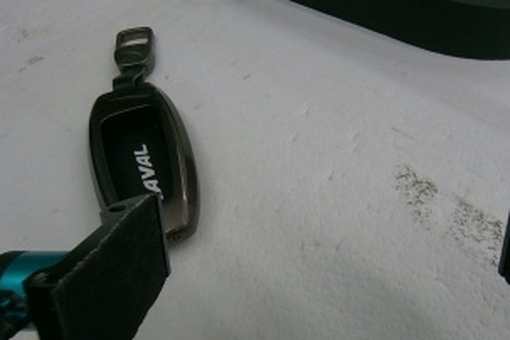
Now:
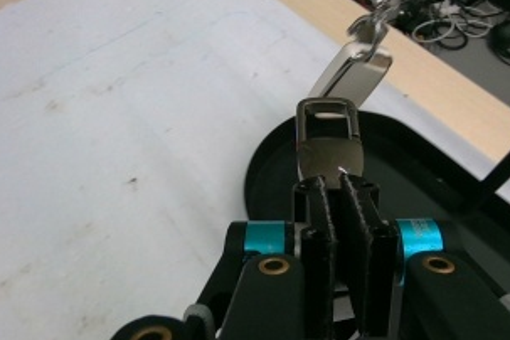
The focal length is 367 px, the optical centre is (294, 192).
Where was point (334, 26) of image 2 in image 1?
out of view
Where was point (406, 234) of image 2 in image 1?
on the gripper
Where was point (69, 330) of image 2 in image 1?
[7, 41]
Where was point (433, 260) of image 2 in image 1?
on the gripper
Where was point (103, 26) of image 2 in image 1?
out of view
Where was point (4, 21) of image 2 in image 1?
out of view
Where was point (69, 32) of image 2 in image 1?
out of view
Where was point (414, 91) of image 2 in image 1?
out of view
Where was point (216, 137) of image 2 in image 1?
out of view
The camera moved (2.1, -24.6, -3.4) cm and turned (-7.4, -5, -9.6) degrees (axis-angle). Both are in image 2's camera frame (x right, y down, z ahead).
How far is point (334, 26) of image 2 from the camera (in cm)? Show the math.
Match in image 1: out of view, so can't triangulate
Estimated depth ≈ 41.8 cm
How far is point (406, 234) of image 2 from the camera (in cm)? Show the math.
Match in image 1: it moves with the camera, so can't triangulate
Estimated depth ≈ 8.1 cm
